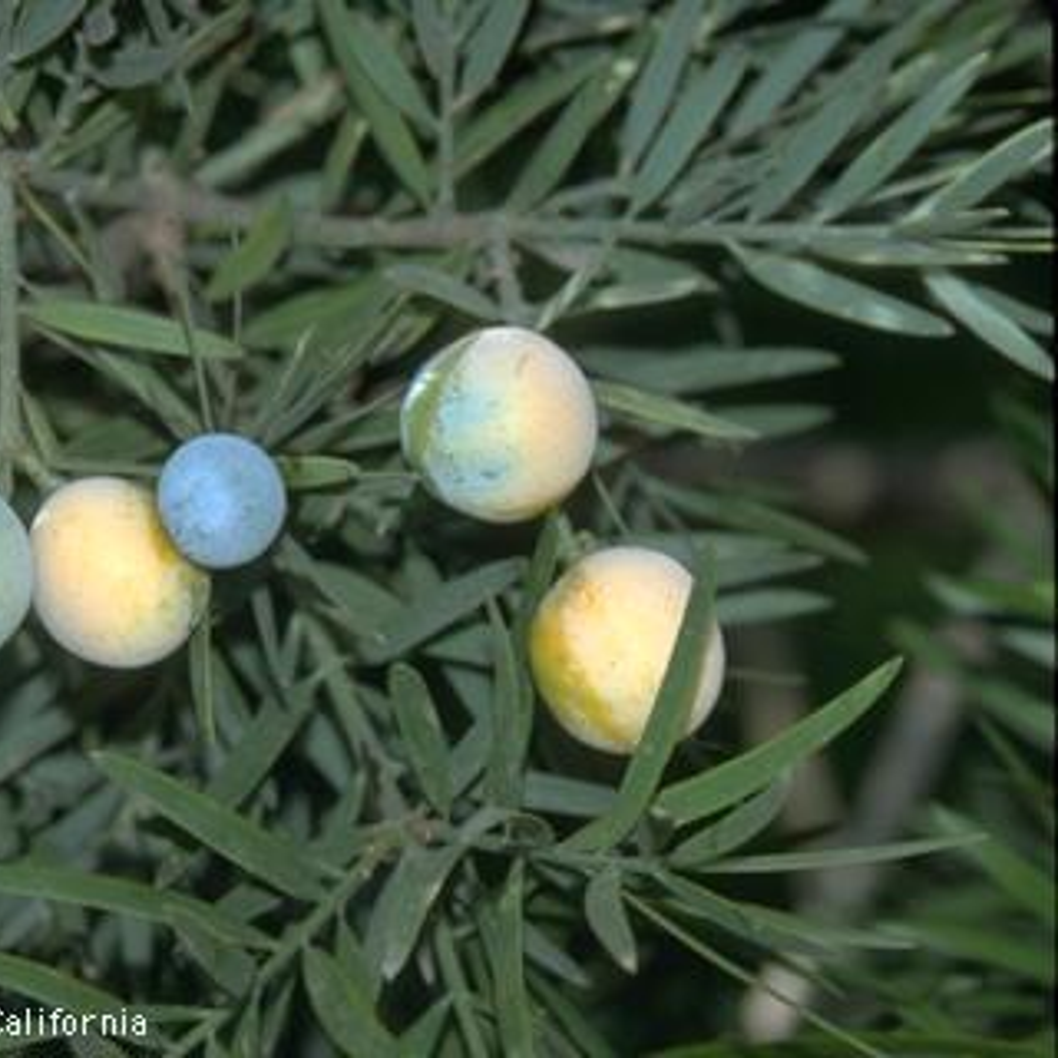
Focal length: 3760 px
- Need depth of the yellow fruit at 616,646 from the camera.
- Depth: 30.5 cm.
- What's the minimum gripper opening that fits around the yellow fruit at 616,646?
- Around 1.6 cm across.
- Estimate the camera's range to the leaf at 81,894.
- About 29.9 cm.
